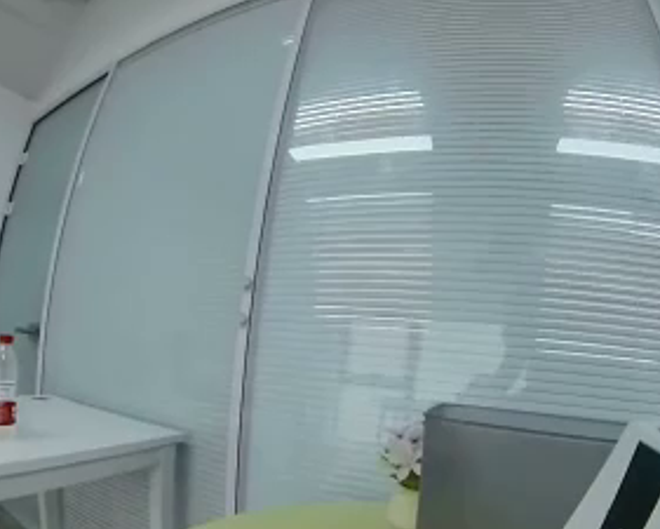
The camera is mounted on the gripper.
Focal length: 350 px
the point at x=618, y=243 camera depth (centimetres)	65
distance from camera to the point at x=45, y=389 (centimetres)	127
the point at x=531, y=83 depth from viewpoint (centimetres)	85
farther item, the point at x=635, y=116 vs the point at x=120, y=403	point at x=120, y=403
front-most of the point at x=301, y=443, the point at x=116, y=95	point at x=301, y=443
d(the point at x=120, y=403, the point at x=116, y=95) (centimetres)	142
